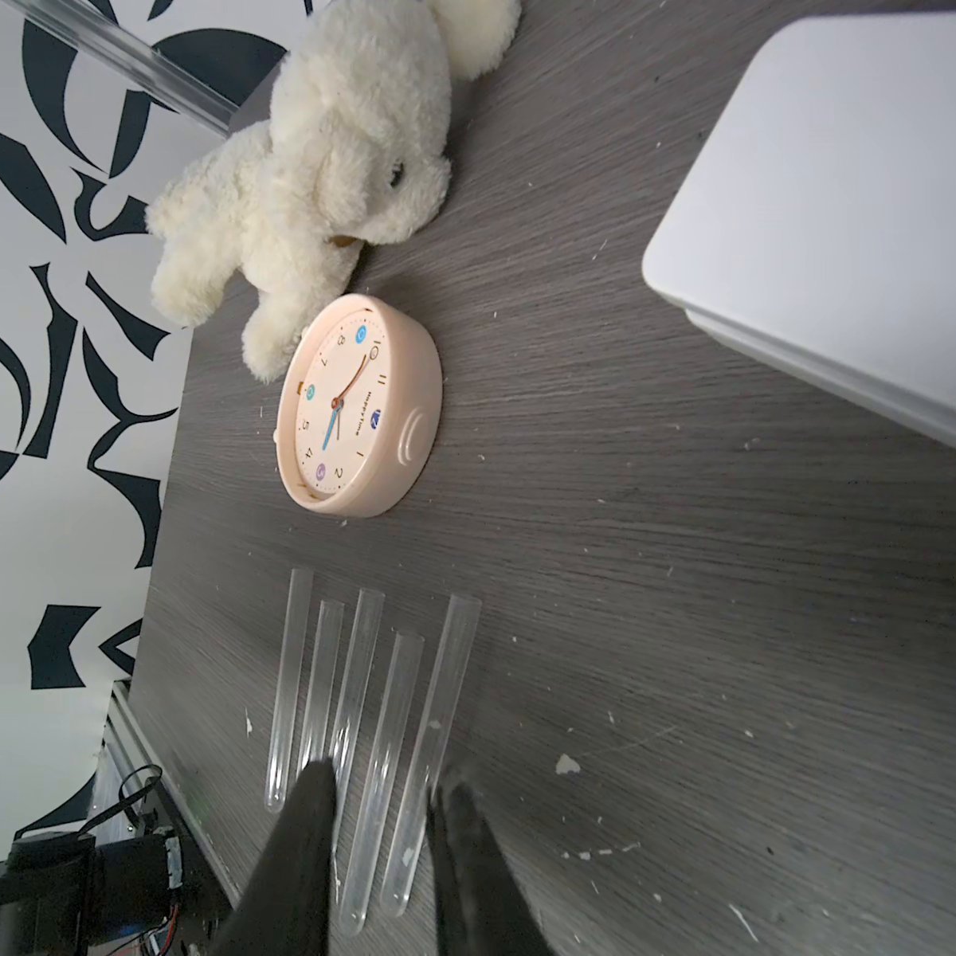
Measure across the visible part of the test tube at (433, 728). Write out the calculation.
Real size ≈ 15.3 cm
Edge pixels: (388, 912), (467, 597)
Apparent size = √((467 - 388)² + (912 - 597)²) = 325 px
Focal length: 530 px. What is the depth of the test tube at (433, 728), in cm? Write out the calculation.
Depth = focal length × real size / apparent size = 530 × 15.3 / 325 = 25.0 cm
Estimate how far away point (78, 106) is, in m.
0.628
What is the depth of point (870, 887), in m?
0.144
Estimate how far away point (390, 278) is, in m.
0.352
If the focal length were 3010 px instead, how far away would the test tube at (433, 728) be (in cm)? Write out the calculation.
Depth = focal length × real size / apparent size = 3010 × 15.3 / 325 = 141.7 cm
